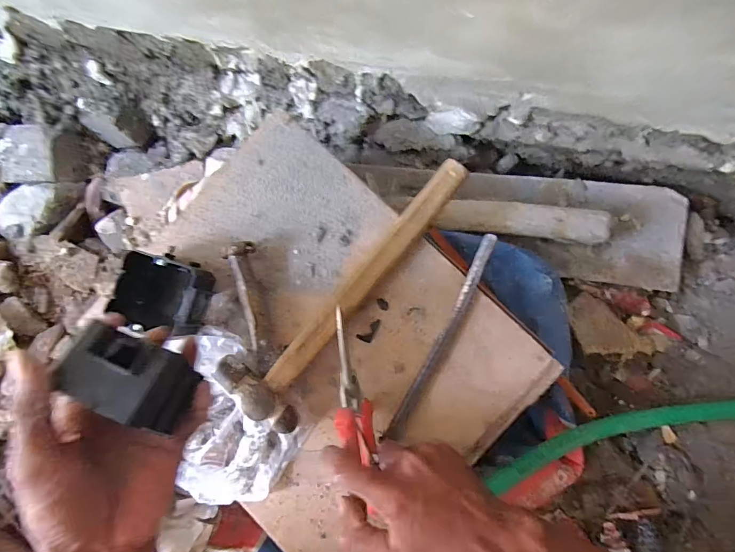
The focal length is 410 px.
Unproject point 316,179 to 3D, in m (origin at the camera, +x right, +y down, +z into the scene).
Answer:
(-0.049, -0.091, 0.391)

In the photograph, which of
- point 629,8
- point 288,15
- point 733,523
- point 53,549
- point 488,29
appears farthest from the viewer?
point 733,523

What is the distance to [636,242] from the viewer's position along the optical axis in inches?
19.03

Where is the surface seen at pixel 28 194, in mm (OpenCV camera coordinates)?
(-430, -104, 521)

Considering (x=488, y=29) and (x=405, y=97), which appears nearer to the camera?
(x=488, y=29)

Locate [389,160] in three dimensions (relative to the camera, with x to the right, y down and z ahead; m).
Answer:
(0.027, -0.142, 0.507)

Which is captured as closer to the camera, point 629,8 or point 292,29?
point 629,8

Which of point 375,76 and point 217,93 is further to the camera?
point 217,93

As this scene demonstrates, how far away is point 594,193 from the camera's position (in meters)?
0.483

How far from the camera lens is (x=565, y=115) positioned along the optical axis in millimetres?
421

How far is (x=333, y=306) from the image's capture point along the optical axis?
362 millimetres

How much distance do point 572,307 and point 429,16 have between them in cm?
33.9

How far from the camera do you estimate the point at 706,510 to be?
18.64 inches

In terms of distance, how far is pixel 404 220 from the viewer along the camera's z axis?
1.222 feet

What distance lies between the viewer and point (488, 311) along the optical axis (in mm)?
375

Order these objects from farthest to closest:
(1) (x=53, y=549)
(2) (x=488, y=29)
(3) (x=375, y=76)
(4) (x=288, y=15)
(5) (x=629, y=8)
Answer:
(3) (x=375, y=76) → (4) (x=288, y=15) → (2) (x=488, y=29) → (5) (x=629, y=8) → (1) (x=53, y=549)

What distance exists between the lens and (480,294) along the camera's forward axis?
0.375 metres

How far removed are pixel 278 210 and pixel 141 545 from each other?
10.71 inches

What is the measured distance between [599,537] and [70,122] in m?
0.834

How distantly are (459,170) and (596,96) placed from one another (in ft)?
0.497

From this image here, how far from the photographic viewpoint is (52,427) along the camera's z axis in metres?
0.227

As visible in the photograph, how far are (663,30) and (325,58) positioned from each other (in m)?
0.282
